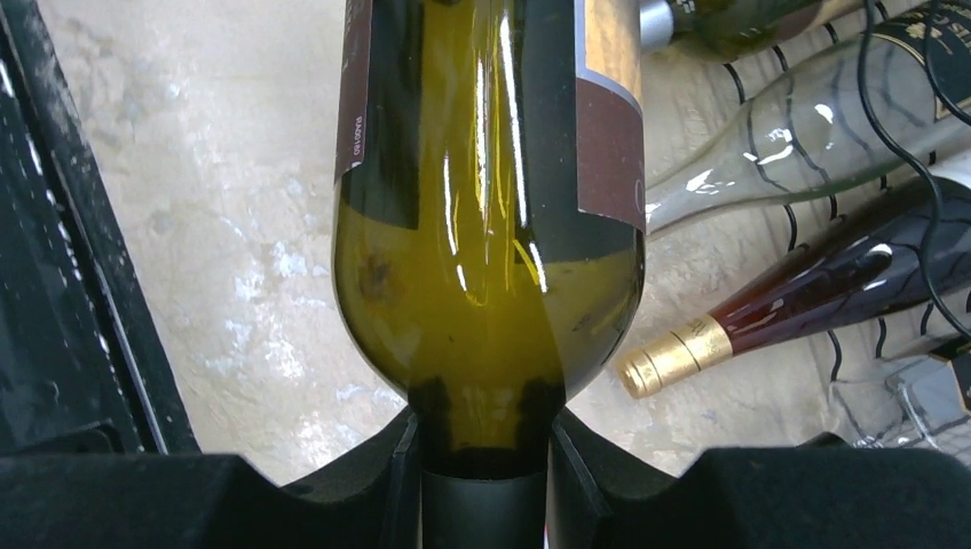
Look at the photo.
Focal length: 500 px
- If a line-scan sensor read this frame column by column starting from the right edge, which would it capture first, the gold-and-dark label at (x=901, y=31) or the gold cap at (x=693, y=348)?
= the gold-and-dark label
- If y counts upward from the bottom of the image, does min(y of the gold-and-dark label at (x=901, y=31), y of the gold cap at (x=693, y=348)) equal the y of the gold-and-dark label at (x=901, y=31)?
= no
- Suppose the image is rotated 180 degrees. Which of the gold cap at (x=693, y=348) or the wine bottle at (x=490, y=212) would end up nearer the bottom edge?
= the wine bottle
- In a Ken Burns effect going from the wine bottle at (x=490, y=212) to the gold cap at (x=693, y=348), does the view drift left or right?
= right
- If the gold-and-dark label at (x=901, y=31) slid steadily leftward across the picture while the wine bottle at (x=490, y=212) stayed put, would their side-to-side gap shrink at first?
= yes
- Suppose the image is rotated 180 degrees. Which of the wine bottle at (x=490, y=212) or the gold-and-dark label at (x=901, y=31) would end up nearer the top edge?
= the wine bottle
